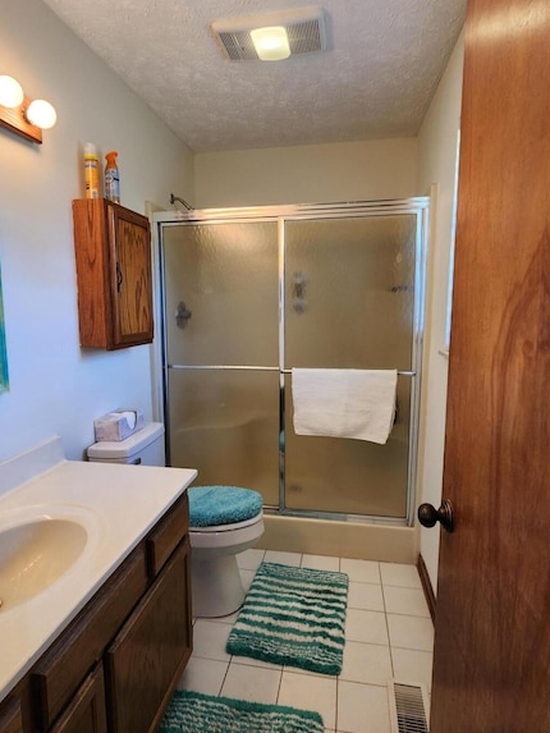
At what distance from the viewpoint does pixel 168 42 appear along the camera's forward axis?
165 cm

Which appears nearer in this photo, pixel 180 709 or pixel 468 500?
pixel 468 500

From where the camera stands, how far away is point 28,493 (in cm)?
128

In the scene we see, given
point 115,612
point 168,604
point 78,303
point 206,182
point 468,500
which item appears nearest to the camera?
point 468,500

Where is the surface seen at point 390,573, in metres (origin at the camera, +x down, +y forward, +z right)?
(1.06, 2.28, 0.58)

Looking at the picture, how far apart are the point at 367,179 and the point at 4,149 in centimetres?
213

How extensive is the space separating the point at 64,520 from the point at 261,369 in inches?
58.1

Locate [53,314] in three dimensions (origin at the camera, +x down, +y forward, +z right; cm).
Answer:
(-19, 149, -80)

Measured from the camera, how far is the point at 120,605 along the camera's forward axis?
3.36ft

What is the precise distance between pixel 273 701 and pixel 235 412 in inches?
55.0

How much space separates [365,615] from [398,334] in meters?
1.34

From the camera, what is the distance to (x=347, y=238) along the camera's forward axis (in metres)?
2.30

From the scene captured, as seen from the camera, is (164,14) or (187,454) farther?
(187,454)

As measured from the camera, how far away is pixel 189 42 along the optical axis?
65.3 inches

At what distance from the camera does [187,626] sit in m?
1.49

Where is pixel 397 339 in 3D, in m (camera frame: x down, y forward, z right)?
(-0.14, 2.31, 0.62)

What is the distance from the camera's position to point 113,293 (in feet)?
5.46

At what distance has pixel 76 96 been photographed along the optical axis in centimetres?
159

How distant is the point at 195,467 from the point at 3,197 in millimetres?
1793

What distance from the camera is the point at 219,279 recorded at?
246 cm

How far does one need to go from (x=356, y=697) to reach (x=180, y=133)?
9.39 ft

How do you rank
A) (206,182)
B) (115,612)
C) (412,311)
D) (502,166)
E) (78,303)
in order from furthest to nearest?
(206,182)
(412,311)
(78,303)
(115,612)
(502,166)

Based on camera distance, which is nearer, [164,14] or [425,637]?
[164,14]
